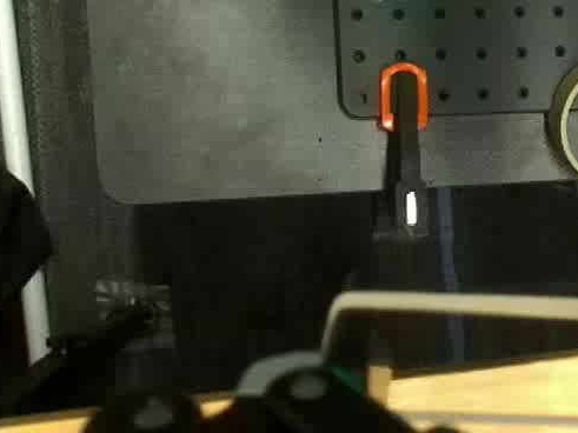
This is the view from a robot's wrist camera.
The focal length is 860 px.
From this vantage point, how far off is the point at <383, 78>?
20.9 in.
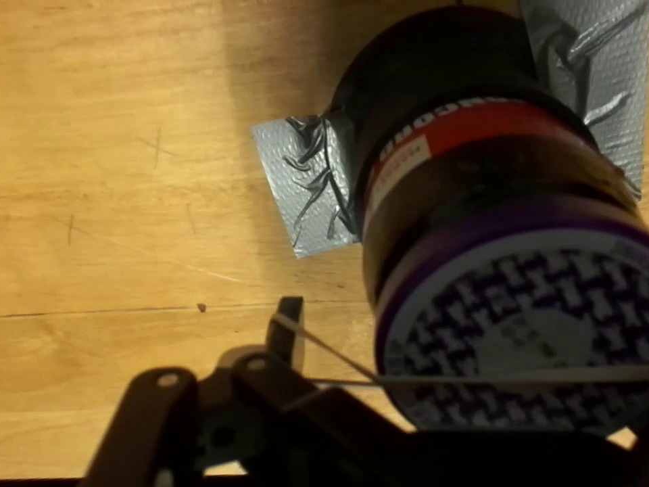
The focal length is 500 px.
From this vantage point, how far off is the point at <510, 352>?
4.1 in.
